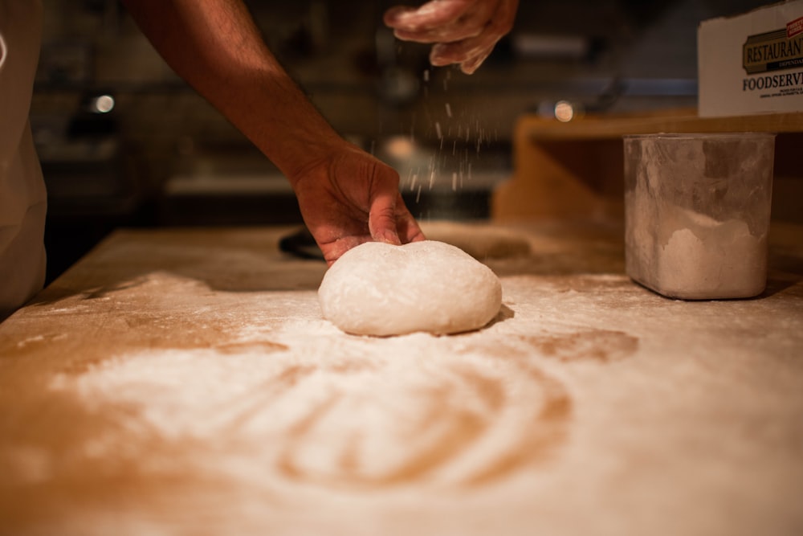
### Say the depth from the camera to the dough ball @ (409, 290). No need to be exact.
Around 85 centimetres.

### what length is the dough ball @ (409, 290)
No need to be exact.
Around 17 centimetres.

